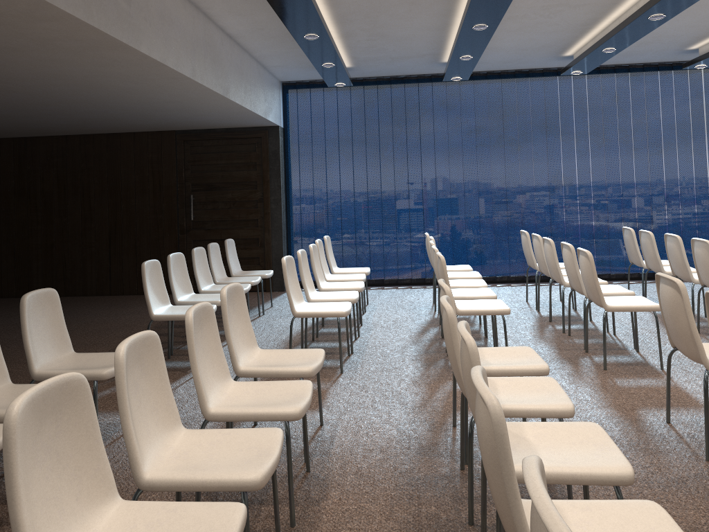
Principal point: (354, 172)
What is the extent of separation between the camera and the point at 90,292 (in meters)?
9.18

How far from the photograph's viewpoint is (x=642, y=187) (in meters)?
8.80

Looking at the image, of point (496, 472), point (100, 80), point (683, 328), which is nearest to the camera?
point (496, 472)

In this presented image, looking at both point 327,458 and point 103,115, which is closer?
point 327,458

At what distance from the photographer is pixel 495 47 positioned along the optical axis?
24.7 ft

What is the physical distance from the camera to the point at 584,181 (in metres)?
8.87

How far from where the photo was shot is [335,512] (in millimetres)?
2676

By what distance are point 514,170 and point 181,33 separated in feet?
18.2

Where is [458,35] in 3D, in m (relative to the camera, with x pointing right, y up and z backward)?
(1.03, 1.36, -6.04)

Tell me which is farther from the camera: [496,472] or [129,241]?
[129,241]

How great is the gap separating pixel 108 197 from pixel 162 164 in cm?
98

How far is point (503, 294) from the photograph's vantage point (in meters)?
8.10

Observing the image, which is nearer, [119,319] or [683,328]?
[683,328]

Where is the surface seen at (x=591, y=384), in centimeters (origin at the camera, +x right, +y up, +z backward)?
(167, -149, -427)

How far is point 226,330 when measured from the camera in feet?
10.9

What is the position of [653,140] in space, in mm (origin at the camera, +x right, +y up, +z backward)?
(4348, 454, -8811)

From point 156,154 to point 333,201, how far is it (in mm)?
2762

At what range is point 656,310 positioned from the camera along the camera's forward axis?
4.60m

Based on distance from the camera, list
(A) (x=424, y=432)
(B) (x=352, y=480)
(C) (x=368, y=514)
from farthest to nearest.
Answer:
(A) (x=424, y=432)
(B) (x=352, y=480)
(C) (x=368, y=514)

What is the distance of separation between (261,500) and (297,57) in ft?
18.8

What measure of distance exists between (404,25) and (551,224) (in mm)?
4132

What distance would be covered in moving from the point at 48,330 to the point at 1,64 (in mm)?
2118

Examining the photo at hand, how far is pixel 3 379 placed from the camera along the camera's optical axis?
10.2 ft
